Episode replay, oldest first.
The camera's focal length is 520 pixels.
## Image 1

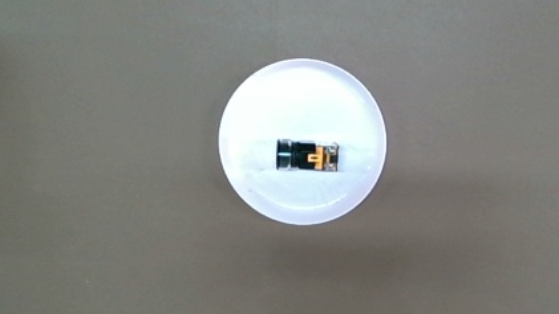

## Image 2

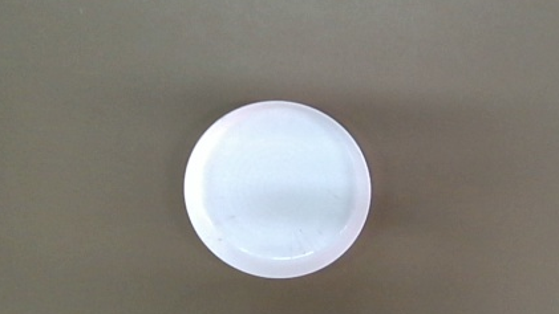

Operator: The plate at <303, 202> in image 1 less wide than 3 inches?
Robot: no
